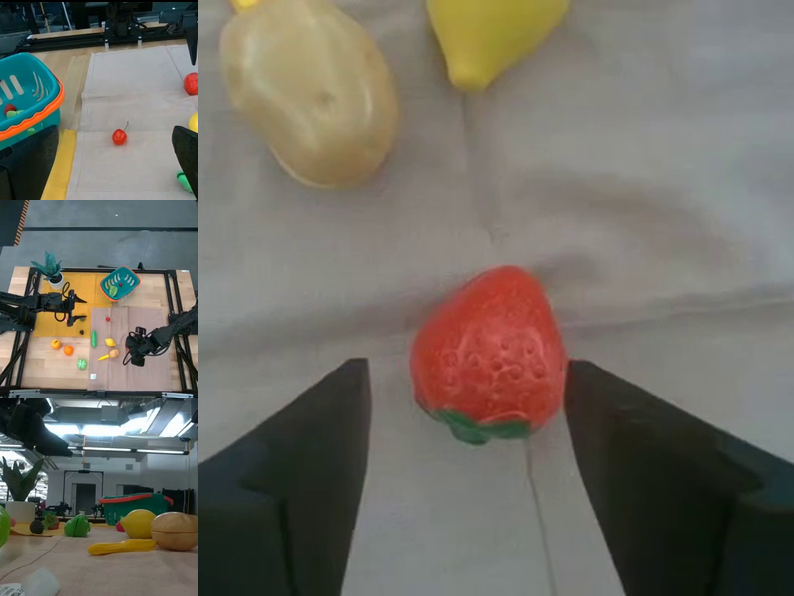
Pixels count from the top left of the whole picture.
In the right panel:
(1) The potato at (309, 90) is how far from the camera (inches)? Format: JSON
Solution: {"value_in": 6}
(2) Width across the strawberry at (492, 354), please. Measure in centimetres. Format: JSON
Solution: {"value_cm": 4}
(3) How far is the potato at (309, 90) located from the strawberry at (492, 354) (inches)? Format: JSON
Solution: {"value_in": 3}
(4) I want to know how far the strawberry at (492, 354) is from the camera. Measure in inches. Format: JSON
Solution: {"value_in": 6}
